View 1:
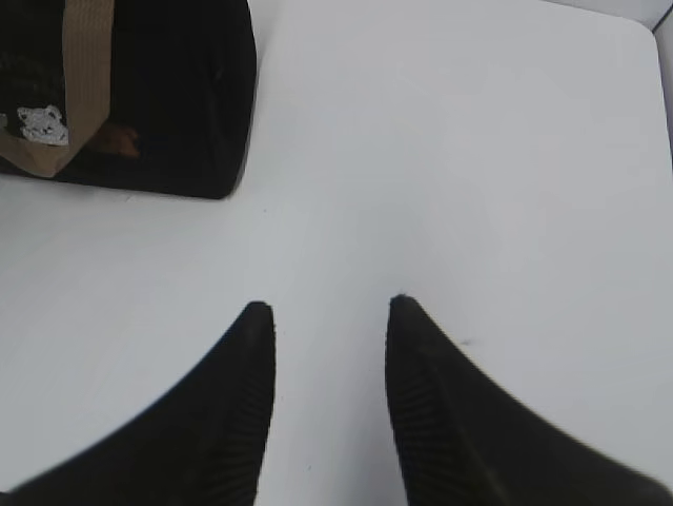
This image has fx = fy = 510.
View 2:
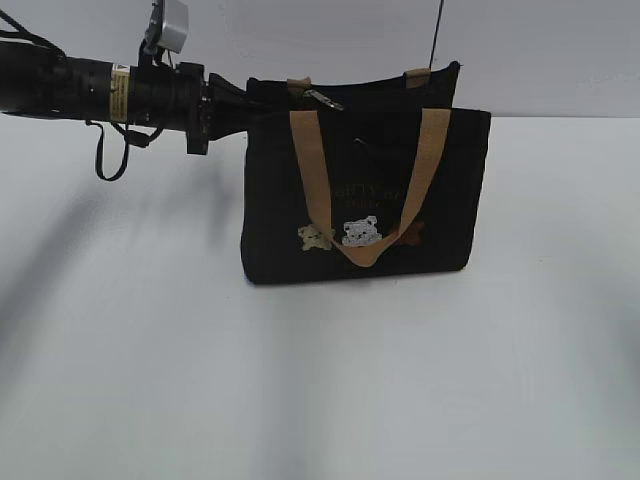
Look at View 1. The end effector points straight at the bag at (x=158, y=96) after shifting 0.11 meters to the left and 0.01 meters up.
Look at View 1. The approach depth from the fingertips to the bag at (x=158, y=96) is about 0.25 meters.
